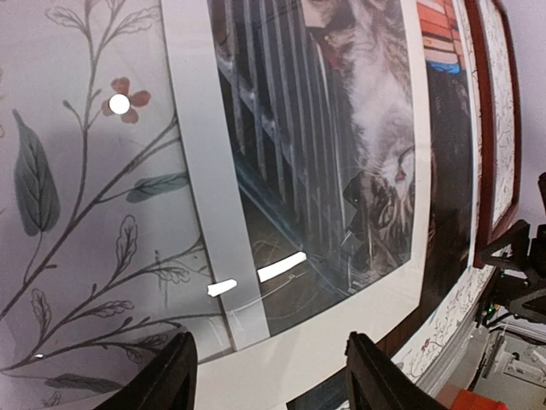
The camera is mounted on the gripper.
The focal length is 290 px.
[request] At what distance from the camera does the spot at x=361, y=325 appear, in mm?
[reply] approx. 157 millimetres
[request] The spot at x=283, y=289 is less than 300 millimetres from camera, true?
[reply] yes
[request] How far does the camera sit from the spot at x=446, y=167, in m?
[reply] approx. 0.202 metres
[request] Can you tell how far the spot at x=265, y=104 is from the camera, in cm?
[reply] approx. 10.1 centimetres
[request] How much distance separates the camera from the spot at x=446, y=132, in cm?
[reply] approx. 19.7 centimetres
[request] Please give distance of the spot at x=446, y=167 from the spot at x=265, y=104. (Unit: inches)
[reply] approx. 6.9 inches
